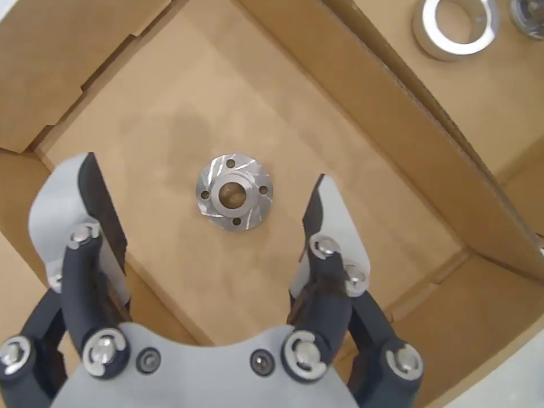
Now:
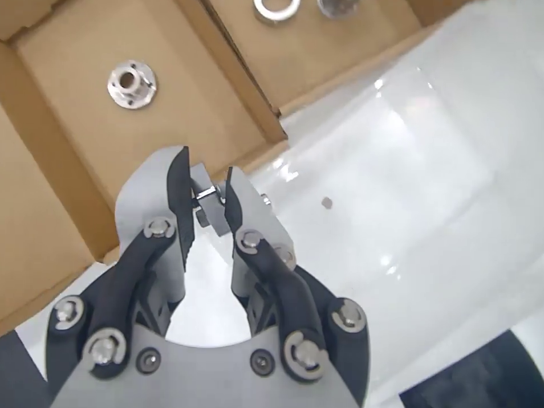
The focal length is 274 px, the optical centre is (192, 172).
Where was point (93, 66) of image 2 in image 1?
[163, 167]
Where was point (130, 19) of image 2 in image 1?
[210, 82]
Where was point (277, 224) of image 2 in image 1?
moved
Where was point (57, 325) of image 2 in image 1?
on the gripper
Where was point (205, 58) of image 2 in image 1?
[348, 130]
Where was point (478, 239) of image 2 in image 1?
out of view
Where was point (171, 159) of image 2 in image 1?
moved
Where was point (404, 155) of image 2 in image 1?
out of view
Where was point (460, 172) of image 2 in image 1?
out of view
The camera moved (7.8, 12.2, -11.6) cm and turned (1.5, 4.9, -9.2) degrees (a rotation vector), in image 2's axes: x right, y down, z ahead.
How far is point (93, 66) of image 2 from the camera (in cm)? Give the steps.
Match in image 1: (163, 167)
Lens distortion: small
Without the rotation = (163, 167) rotated by (-1.5, -4.9, 9.2) degrees = (140, 168)
Shift in y = 168 − 66 = 102 px
Pixels from centre = 168 − 172 = -4 px
Depth = (focal length × move down − pixels from centre × move ahead) ÷ shift = (274 × 12.2 − (-4) × (-11.6)) ÷ 102 = (3342.8 − 46.4) ÷ 102 = 3296.4 ÷ 102 = 32.3 cm
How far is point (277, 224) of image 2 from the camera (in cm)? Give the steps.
Match in image 1: it moved, so can't triangulate
Estimated depth ≈ 9.9 cm
